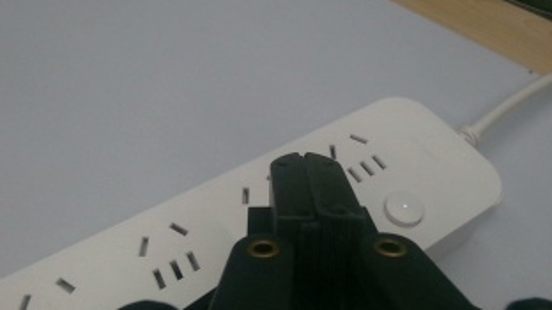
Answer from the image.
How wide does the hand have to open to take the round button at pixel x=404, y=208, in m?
0.013 meters.
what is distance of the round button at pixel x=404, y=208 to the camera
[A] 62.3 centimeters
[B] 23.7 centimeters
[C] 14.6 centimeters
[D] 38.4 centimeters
C
